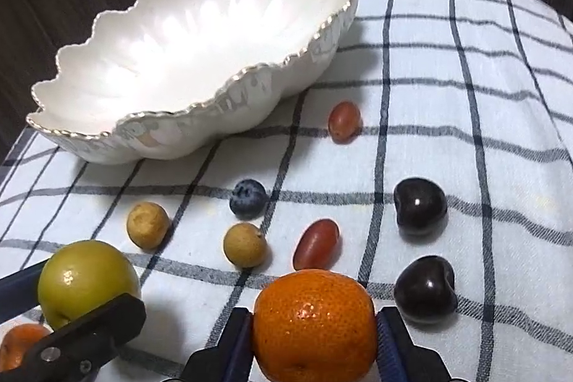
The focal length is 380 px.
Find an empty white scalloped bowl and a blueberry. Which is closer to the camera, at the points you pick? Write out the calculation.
Empty white scalloped bowl: at (198, 61), depth ≈ 32.6 cm
Blueberry: at (248, 198), depth ≈ 20.5 cm
Comparison: 20.5 < 32.6
Closer to the camera: blueberry
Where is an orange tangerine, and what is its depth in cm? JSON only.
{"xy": [315, 330], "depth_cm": 10.7}
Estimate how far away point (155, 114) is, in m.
0.175
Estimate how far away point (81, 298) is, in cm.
12.5
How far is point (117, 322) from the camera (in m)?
0.124
